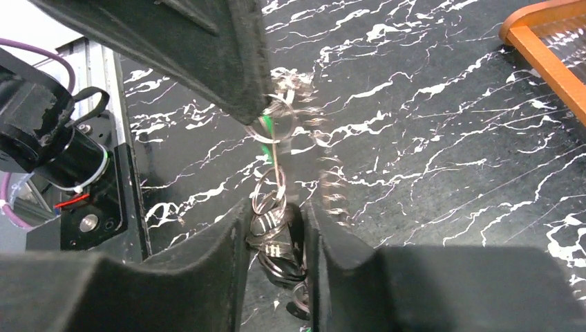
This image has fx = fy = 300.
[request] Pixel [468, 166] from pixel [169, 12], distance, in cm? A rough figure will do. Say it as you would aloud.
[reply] Twenty-eight centimetres
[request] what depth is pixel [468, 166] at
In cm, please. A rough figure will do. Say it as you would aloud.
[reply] Twenty-eight centimetres
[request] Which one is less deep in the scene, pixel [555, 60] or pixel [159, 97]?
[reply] Pixel [555, 60]
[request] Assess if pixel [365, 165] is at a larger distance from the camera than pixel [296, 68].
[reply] No
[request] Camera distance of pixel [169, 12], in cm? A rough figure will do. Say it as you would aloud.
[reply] Nine centimetres
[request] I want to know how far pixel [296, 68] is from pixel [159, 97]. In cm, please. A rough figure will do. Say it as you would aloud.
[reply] Nineteen centimetres
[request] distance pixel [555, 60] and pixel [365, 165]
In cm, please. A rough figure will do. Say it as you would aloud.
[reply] Twenty-one centimetres
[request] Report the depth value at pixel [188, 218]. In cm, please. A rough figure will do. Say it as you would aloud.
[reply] Thirty centimetres
